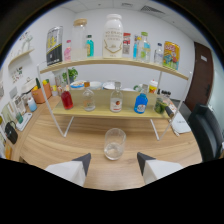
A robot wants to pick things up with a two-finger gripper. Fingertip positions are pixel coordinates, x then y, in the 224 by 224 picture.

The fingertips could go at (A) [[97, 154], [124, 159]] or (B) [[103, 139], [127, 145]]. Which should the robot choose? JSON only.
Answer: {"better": "B", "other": "misses"}

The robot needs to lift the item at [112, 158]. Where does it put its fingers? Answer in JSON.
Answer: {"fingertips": [[101, 140], [128, 143]]}

